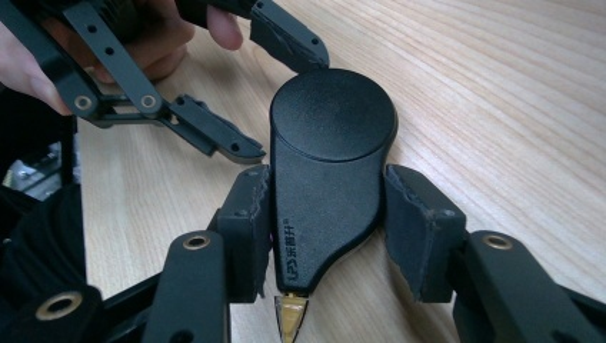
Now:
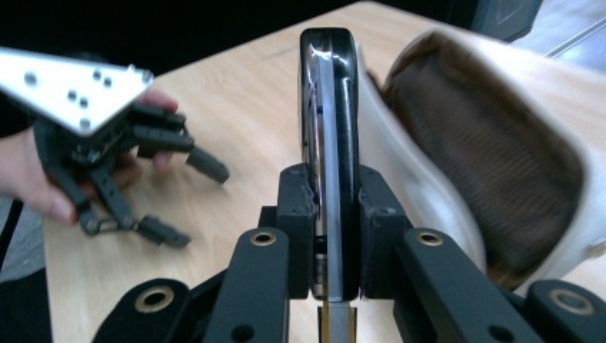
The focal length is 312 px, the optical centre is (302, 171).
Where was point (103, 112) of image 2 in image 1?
out of view
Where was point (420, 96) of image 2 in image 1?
out of view
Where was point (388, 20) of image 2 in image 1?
out of view
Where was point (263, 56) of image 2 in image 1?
out of view
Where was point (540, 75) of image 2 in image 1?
out of view
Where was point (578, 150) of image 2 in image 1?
out of view
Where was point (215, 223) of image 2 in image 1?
hidden
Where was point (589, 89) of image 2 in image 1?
out of view
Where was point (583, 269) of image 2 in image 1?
out of view
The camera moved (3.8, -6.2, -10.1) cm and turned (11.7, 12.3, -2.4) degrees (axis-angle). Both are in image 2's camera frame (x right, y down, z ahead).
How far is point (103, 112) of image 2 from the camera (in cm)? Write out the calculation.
In image 1: out of view, so can't triangulate
Estimated depth ≈ 20.5 cm
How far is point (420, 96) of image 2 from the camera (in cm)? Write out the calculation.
In image 1: out of view, so can't triangulate
Estimated depth ≈ 25.4 cm
